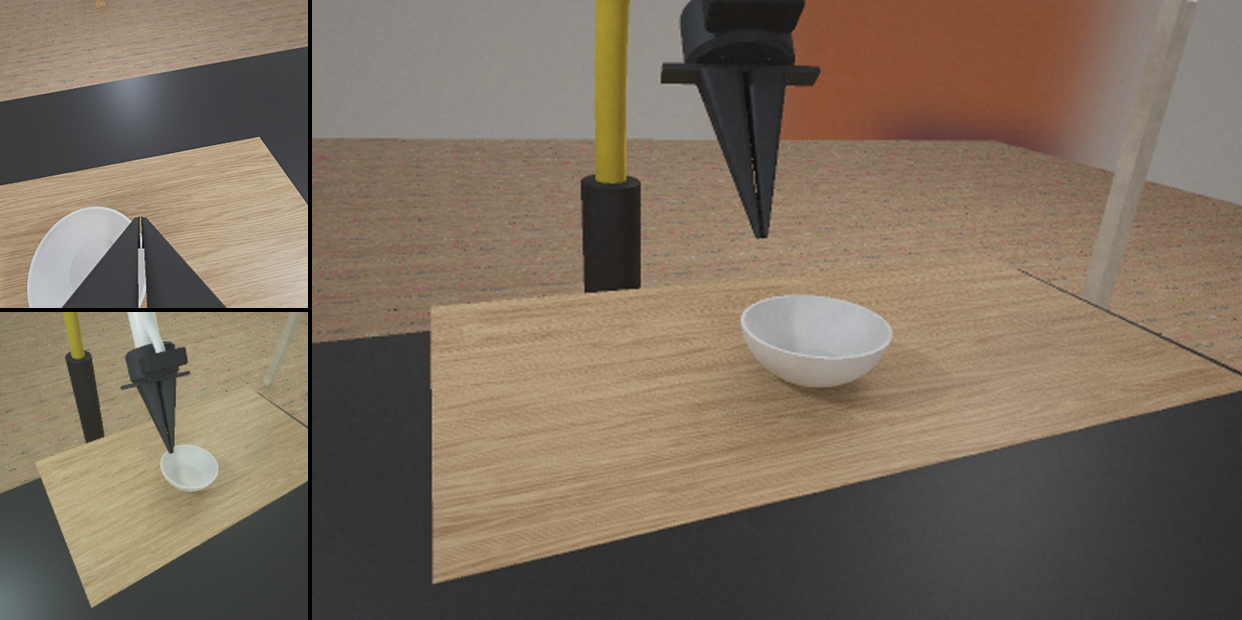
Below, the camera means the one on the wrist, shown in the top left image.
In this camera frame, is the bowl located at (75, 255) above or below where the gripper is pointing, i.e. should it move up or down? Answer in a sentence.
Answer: In the wrist camera image, pointing straight at the bowl located at (75, 255) requires the gripper to move down.
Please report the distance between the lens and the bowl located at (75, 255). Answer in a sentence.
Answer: The range from the camera to the bowl located at (75, 255) is 23.3 cm.
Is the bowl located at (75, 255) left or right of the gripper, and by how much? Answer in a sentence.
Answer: The lateral offset of the bowl located at (75, 255) from the gripper fingertips is 7.9 cm to the left.
